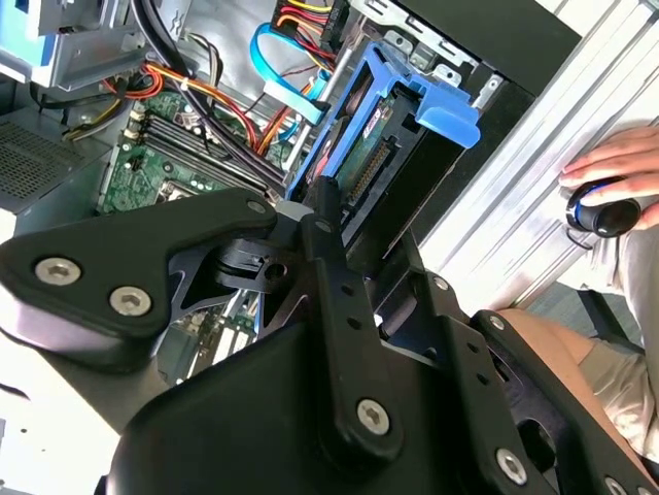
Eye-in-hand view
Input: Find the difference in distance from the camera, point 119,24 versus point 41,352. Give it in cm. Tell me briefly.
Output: Relative to point 41,352, point 119,24 is further back by 22.5 centimeters.
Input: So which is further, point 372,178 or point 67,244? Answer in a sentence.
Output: Given point 372,178 and point 67,244, the farther one from the lens is point 372,178.
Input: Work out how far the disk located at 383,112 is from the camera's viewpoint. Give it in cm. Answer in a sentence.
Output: The disk located at 383,112 is at a depth of 13.2 centimeters.
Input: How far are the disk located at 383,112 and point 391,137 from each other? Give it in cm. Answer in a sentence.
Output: A straight line from the disk located at 383,112 to point 391,137 would be 1.0 centimeters long.
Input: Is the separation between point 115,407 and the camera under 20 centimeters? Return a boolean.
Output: True
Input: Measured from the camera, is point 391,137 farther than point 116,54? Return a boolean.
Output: False
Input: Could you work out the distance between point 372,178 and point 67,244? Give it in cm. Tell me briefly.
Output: As the crow flies, point 372,178 to point 67,244 is 9.0 centimeters.
